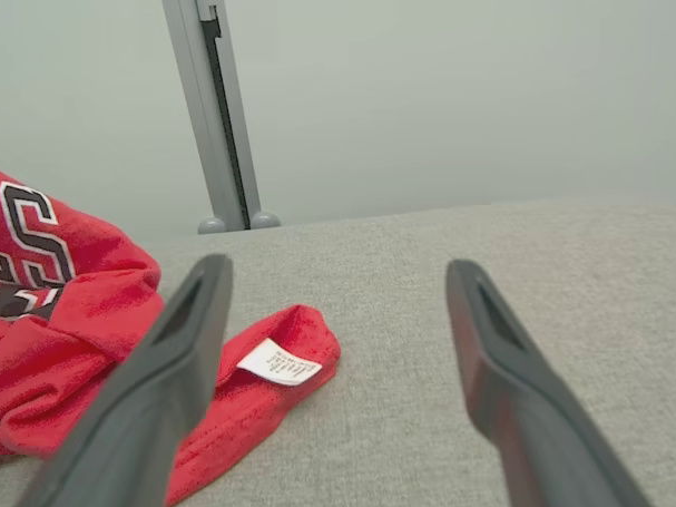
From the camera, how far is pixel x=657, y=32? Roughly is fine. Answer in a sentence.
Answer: That's 603 millimeters.
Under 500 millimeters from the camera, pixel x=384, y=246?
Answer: Yes.
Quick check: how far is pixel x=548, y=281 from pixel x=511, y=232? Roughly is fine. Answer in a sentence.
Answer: It comes to 68 millimeters.
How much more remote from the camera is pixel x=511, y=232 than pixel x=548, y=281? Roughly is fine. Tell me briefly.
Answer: 60 millimeters, approximately.
